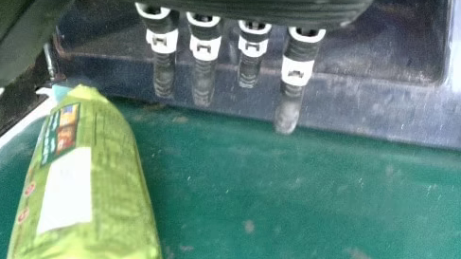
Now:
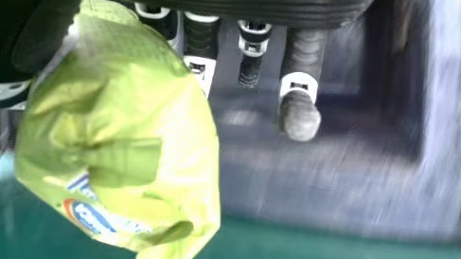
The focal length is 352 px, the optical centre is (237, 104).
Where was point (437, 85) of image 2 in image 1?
out of view
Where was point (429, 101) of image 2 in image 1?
[453, 19]
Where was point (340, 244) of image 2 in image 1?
[365, 151]
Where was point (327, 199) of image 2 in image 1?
[353, 109]
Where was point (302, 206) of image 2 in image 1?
[330, 115]
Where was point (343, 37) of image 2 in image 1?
out of view
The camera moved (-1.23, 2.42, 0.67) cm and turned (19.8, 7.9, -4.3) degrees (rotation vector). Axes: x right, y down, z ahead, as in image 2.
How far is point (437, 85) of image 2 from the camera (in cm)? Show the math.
In image 1: out of view, so can't triangulate
Depth ≈ 16.9 cm
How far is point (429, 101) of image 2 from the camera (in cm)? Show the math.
In image 1: (453, 19)
Lens distortion: too large to triangulate
Depth ≈ 17.2 cm
